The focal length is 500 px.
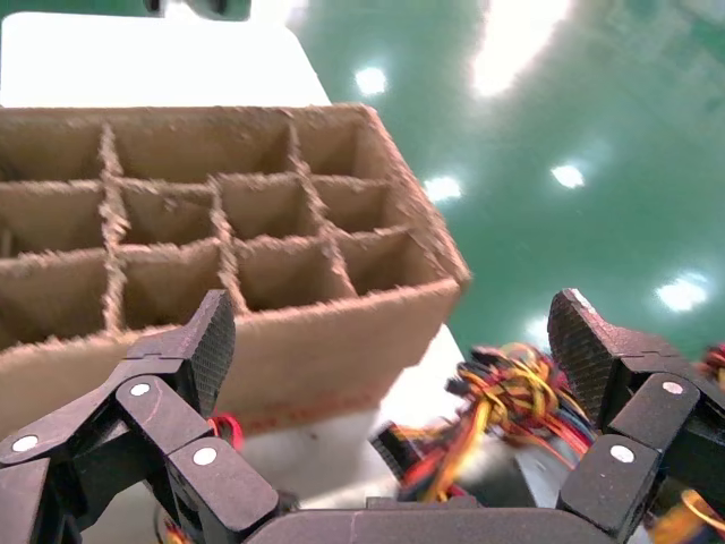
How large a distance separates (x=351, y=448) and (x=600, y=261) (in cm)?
187.2

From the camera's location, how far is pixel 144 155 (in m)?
0.501

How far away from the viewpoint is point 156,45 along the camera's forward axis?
3.322 feet

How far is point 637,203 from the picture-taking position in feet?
7.720

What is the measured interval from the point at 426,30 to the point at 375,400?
2.907m

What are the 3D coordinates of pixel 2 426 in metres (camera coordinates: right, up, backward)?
(-0.254, -0.109, -0.342)

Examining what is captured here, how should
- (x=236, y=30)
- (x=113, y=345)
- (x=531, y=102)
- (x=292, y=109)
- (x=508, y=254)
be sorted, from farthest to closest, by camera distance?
(x=531, y=102) → (x=508, y=254) → (x=236, y=30) → (x=292, y=109) → (x=113, y=345)

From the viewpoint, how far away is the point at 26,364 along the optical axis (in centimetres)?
30.6

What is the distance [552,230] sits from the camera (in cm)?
210.1

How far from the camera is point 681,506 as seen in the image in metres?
0.321

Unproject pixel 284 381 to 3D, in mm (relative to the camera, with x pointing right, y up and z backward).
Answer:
(-67, -95, -426)

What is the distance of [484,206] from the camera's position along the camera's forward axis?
2089mm

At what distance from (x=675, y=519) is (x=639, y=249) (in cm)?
210.4

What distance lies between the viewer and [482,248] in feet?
6.348

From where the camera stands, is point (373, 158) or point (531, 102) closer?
point (373, 158)

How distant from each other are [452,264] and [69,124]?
37.4cm

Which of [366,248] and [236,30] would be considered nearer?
[366,248]

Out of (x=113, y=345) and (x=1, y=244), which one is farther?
(x=1, y=244)

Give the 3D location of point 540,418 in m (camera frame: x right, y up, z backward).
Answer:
(0.112, -0.092, -0.310)

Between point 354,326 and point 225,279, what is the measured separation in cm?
11.0

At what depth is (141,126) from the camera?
0.481 meters

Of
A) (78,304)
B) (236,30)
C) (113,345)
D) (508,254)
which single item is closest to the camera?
(113,345)

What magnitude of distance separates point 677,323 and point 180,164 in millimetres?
2008
